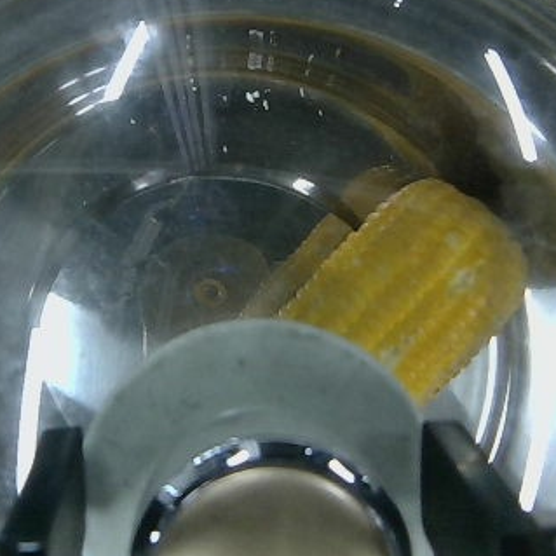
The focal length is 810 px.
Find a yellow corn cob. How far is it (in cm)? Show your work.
Position in the image: (427, 281)
Opposite edges: (351, 234), (480, 346)
Span in pixels = sqrt((480 - 351)**2 + (346 - 234)**2) = 171 px
Real span ~ 4.9 cm
Depth = focal length * real span / span in pixels = 810 * 4.9 / 171 = 23.2 cm
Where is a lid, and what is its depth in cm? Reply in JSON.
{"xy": [72, 169], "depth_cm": 26.1}
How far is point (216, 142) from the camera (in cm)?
27.4
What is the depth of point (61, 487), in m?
0.131
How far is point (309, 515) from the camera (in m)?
0.132
